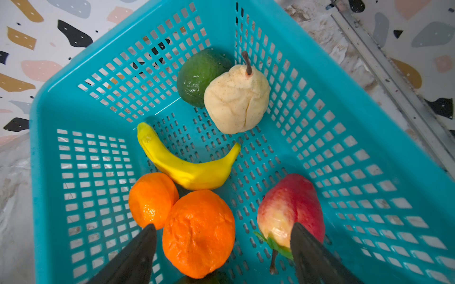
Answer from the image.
To move the green ball onto the spot of the red-pink fruit @ column 290, row 206 by the shortest path, which way does it go in the image, left or right?
right
If the wrist camera were remounted upside down, on which side of the yellow banana would the gripper show up in its photos, left or right?
left
Treating the picture as a map oriented with north at the top, which is further south: the yellow banana or the green ball?
the yellow banana
If a divider were set up midway between the red-pink fruit @ column 290, row 206 and the yellow banana, which compartment would the yellow banana end up in, from the camera's view: right or left?
left
After exchanging the two side halves of this picture, would the left half contain the part of the teal basket @ column 44, row 103?
no
